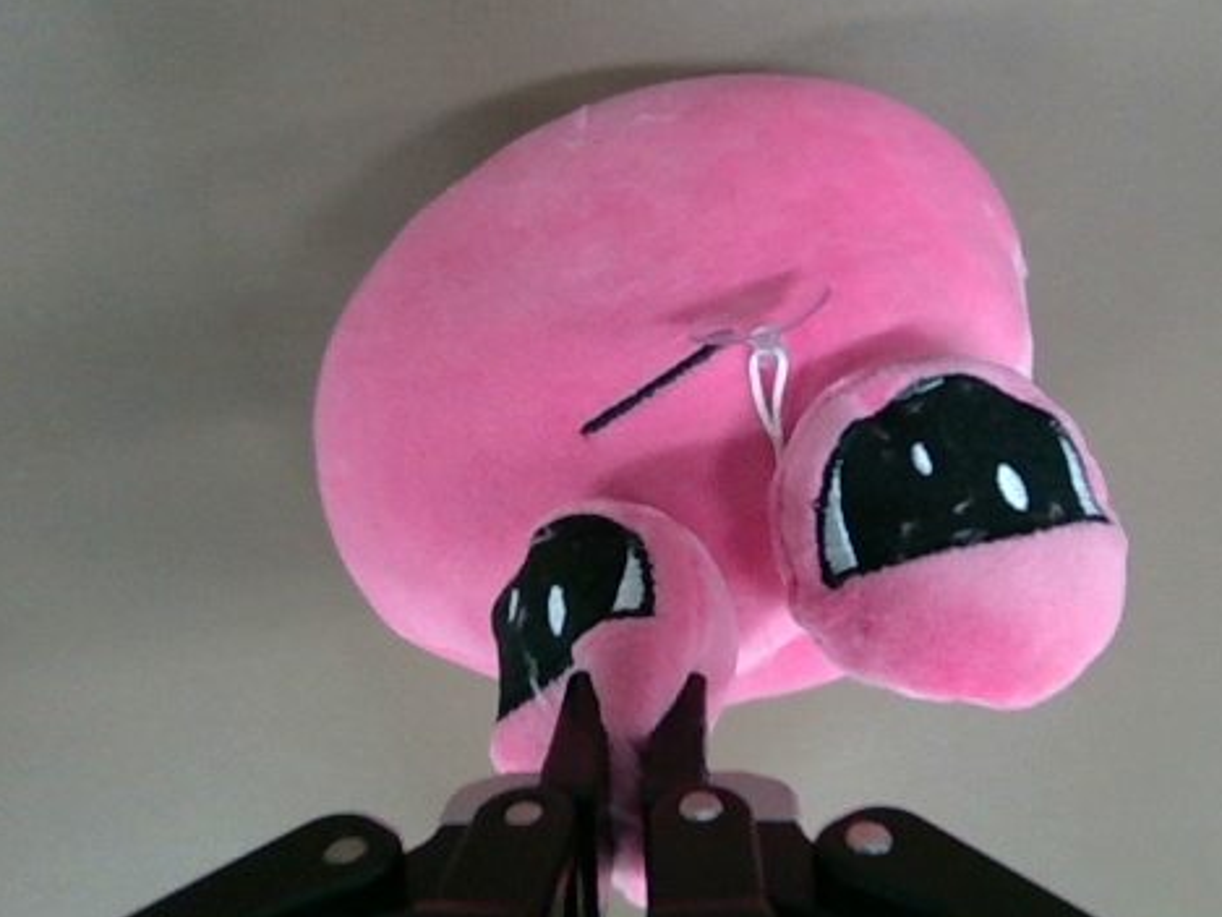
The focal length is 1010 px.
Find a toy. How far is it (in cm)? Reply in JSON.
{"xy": [682, 406], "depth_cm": 21.0}
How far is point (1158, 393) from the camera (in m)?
0.379
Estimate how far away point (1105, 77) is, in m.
0.320
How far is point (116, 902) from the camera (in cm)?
45.6
